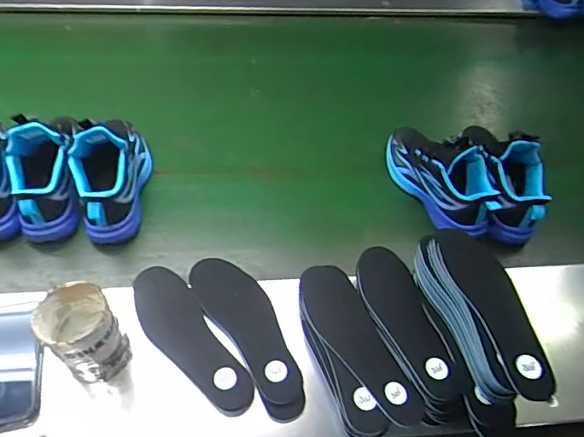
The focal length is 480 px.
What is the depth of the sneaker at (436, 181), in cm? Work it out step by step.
Edge pixels: (395, 130), (487, 230)
Physical span across the line of sight: about 23.1 cm
Apparent span = sqrt((487 - 395)^2 + (230 - 130)^2) = 136 px
Depth = focal length * physical span / apparent span = 480 * 23.1 / 136 = 81.5 cm
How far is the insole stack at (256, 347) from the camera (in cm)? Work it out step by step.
Edge pixels: (203, 259), (300, 415)
Physical span across the line of sight: about 25.6 cm
Apparent span = sqrt((300 - 203)^2 + (415 - 259)^2) = 184 px
Depth = focal length * physical span / apparent span = 480 * 25.6 / 184 = 66.8 cm
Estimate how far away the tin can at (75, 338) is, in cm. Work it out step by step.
Edge pixels: (55, 287), (105, 381)
Physical span across the line of sight: about 13.3 cm
Apparent span = sqrt((105 - 55)^2 + (381 - 287)^2) = 106 px
Depth = focal length * physical span / apparent span = 480 * 13.3 / 106 = 60.2 cm
